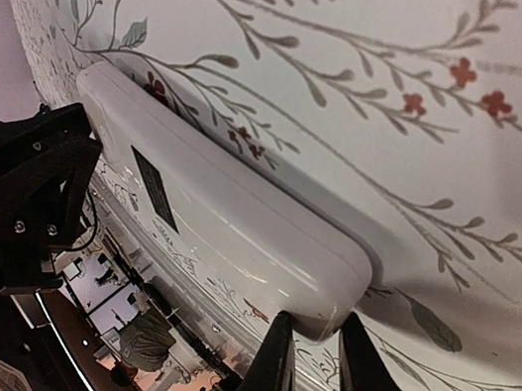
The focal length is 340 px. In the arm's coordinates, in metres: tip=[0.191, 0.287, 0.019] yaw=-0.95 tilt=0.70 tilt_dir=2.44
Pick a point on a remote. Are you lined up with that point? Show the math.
Remote: at (221, 204)
Spot straight below the gripper: (315, 327)
Gap right in the image ≈ -0.024 m
Gap up in the image ≈ 0.042 m
Image right, in the arm's axes = (cos(yaw), sin(yaw)) = (cos(-0.95), sin(-0.95)) = (0.582, -0.813)
Image up, in the arm's axes = (-sin(yaw), cos(yaw)) = (0.813, 0.582)
Move = gap right × image right + gap up × image up = -0.024 × (0.582, -0.813) + 0.042 × (0.813, 0.582) = (0.020, 0.044) m
Goal = tip + move = (0.191, 0.287) + (0.020, 0.044) = (0.211, 0.331) m
Length of the move = √(0.020² + 0.044²) = 0.048 m
Lined up (within 0.02 m)? 0.048 ≥ 0.02, so no
